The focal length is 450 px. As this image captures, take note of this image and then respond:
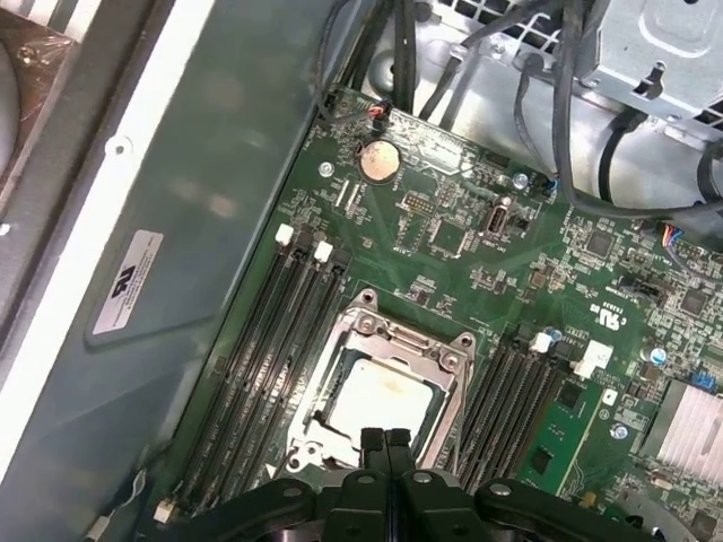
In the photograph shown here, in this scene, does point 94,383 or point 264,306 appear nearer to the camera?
point 94,383

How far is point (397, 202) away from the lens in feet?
0.76

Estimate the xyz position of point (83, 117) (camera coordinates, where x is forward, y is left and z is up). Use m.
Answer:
(0.082, 0.051, 0.029)

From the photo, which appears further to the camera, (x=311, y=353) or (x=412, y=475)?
(x=311, y=353)

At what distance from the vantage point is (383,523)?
92mm

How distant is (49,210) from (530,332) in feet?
0.68

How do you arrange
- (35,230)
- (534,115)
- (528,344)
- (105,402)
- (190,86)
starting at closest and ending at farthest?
(35,230), (190,86), (105,402), (528,344), (534,115)

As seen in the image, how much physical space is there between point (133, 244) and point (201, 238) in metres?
0.04

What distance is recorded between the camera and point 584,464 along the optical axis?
23.2 cm

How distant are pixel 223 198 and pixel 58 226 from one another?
0.274ft

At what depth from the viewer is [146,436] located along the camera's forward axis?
20.5 centimetres

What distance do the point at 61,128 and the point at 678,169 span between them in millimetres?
288

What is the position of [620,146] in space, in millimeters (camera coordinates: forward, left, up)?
(246, -145, 72)

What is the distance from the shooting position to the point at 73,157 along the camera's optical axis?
0.08 m

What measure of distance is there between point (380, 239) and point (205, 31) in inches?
6.07

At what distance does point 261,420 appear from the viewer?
0.23m

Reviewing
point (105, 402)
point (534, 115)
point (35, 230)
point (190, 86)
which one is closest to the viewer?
point (35, 230)

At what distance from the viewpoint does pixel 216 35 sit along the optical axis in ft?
0.37

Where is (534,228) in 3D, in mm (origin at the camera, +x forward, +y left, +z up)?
(233, -92, 25)

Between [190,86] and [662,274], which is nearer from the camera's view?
[190,86]

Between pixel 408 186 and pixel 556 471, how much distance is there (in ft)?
0.50

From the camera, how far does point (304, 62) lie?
18.8 cm

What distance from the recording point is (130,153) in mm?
84
